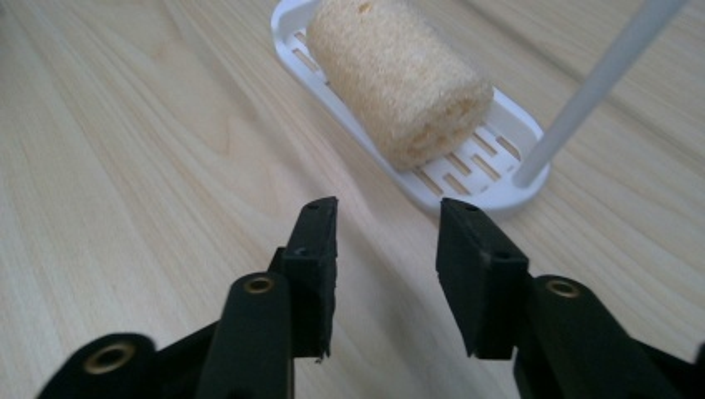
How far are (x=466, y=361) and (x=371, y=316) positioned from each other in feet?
0.123

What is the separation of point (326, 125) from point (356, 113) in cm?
3.4

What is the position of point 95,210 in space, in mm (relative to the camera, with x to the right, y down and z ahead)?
(-111, 4, 155)

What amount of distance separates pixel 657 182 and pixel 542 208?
61 millimetres

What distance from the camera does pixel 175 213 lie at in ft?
0.509

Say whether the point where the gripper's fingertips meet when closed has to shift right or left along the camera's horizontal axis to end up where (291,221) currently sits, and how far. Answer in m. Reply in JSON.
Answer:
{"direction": "left", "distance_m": 0.034}

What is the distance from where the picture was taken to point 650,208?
0.162 metres

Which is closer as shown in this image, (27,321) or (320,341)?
(320,341)

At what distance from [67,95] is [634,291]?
0.279 metres

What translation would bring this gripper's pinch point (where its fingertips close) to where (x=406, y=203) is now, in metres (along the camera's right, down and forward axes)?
(0.015, -0.007, 0.048)

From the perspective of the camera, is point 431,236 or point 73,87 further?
point 73,87

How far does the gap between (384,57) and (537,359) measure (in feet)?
0.366

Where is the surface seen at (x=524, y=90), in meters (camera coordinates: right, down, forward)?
(0.094, -0.060, 0.195)

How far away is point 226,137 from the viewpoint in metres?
0.175

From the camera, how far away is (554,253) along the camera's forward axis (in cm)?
15.0

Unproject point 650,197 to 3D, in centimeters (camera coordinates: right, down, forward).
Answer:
(13.8, -0.2, 16.5)

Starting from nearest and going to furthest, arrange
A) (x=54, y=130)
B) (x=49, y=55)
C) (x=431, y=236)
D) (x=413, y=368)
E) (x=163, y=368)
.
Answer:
(x=163, y=368) < (x=413, y=368) < (x=431, y=236) < (x=54, y=130) < (x=49, y=55)

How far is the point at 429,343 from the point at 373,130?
8.3cm

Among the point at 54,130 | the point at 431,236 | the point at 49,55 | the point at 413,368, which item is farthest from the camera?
the point at 49,55

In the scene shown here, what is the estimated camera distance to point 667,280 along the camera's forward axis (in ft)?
0.480

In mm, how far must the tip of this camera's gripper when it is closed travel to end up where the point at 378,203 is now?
48

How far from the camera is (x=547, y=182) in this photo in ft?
0.549

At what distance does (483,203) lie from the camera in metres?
0.143

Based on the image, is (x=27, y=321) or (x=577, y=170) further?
(x=577, y=170)

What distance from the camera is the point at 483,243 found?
7.8cm

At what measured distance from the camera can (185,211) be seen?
0.155 meters

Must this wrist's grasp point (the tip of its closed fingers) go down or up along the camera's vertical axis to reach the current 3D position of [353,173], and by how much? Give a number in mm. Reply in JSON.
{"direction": "up", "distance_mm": 21}
